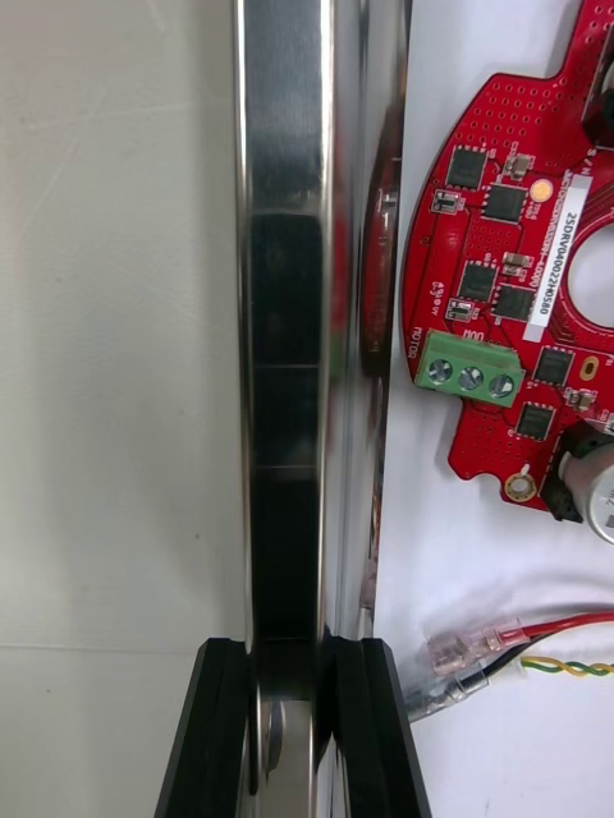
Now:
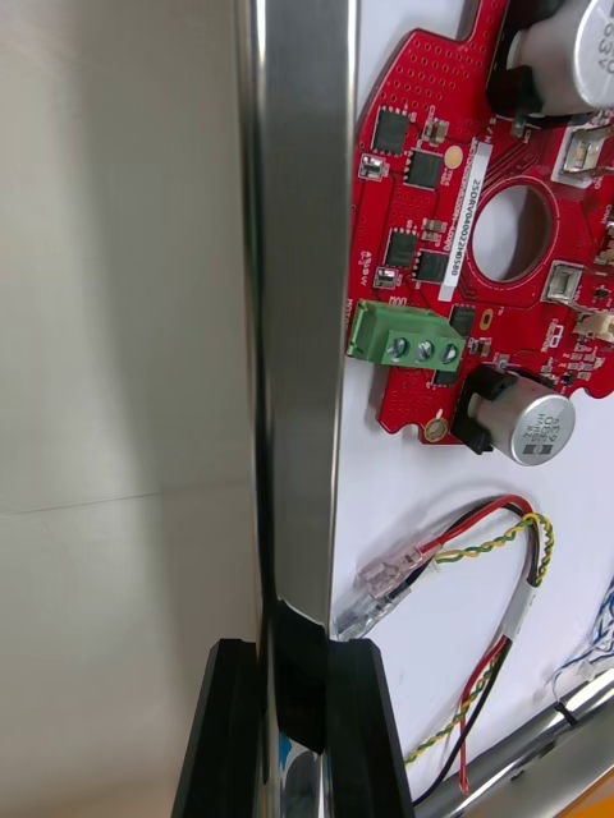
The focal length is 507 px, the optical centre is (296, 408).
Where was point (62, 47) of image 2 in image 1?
out of view
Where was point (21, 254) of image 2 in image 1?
out of view
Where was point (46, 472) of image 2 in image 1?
out of view
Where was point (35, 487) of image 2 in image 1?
out of view
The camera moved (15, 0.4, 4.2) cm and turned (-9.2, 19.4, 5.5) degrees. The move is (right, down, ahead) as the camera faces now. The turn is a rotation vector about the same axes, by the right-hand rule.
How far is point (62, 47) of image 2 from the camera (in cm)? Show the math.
Same point in image 1: out of view, so can't triangulate
Depth ≈ 8.5 cm
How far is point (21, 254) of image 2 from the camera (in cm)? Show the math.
Same point in image 1: out of view, so can't triangulate
Depth ≈ 9.6 cm
